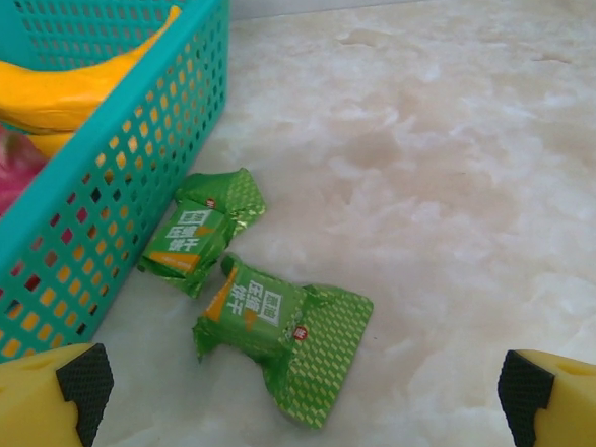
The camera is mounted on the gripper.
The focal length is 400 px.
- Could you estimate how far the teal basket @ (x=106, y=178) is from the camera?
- 0.176 metres
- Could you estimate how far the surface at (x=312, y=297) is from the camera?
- 0.200 metres
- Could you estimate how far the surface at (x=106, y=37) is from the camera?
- 0.308 metres
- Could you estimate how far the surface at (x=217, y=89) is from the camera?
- 0.276 metres
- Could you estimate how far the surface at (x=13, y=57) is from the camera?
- 0.326 metres
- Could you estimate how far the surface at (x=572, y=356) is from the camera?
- 0.183 metres
